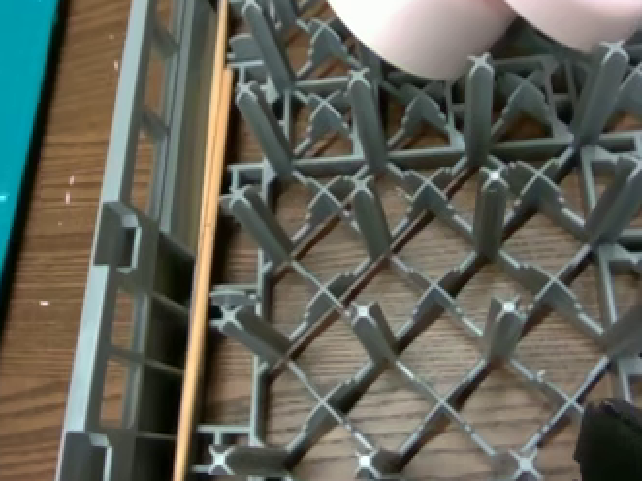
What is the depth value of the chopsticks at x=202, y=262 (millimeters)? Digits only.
332
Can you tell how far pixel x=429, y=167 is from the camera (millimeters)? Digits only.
350
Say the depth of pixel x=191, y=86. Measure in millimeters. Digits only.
346
